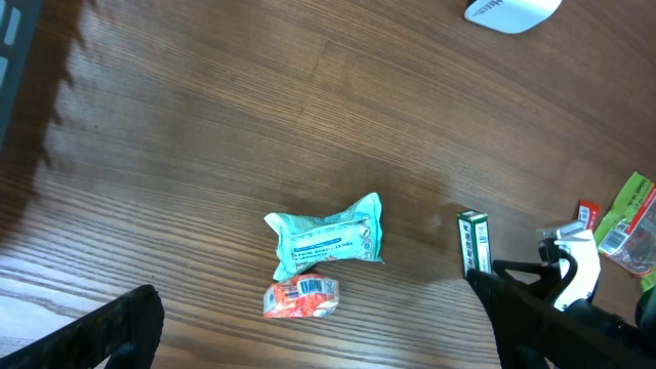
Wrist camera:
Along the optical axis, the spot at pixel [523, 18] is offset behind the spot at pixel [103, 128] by 7.0 cm.
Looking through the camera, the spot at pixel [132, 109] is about 31.1 cm away.
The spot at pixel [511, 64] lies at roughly 42.3 cm from the camera.
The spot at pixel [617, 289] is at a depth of 52.4 cm.
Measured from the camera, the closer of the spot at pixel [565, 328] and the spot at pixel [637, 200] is the spot at pixel [565, 328].
